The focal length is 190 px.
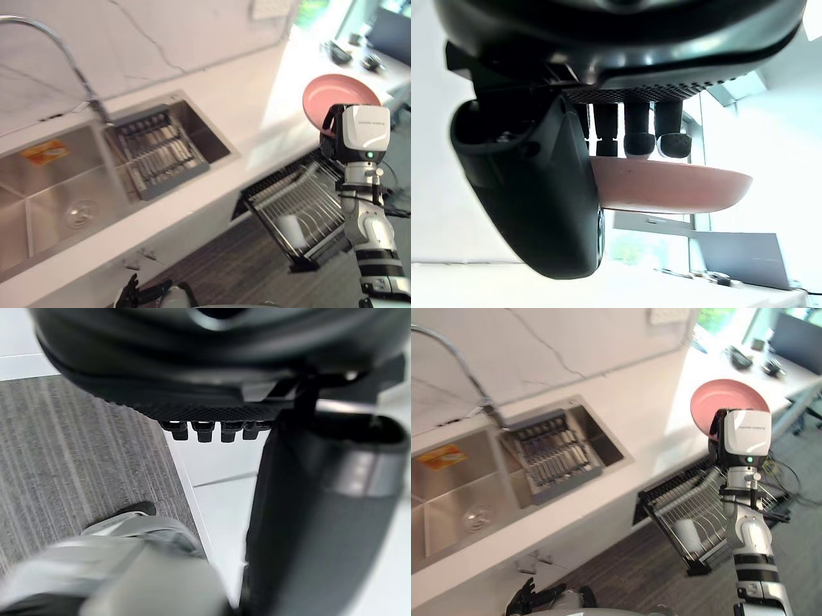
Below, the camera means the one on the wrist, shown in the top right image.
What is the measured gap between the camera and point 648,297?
0.42 meters

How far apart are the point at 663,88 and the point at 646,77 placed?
2.2 centimetres

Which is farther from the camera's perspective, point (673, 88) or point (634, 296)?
point (634, 296)

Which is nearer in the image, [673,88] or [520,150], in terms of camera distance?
[520,150]

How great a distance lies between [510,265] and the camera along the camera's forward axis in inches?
23.88

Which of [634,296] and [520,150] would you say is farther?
[634,296]

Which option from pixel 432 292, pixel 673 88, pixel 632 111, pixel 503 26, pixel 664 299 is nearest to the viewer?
pixel 503 26

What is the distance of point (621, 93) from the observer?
0.282ft

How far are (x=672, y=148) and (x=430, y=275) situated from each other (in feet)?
1.95

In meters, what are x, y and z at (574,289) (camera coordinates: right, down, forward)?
(-0.107, 0.299, 0.436)

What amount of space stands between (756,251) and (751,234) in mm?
69

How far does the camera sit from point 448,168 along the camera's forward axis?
55.0 centimetres

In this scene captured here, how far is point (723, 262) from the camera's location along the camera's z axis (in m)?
0.86

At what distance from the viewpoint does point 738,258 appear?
0.82 metres

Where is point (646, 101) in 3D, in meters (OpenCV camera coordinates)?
(0.014, -0.031, 0.107)

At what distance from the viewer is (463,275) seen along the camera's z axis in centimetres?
43.7

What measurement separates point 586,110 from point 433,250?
65.4 centimetres

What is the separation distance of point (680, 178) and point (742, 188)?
0.118 feet

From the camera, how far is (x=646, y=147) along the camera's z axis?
117 mm

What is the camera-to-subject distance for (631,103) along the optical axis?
110 millimetres

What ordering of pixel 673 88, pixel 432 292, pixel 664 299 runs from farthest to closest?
pixel 664 299 > pixel 432 292 > pixel 673 88

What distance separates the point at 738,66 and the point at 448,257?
2.383 feet

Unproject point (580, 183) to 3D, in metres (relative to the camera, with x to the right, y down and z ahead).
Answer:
(-0.014, 0.009, 0.065)
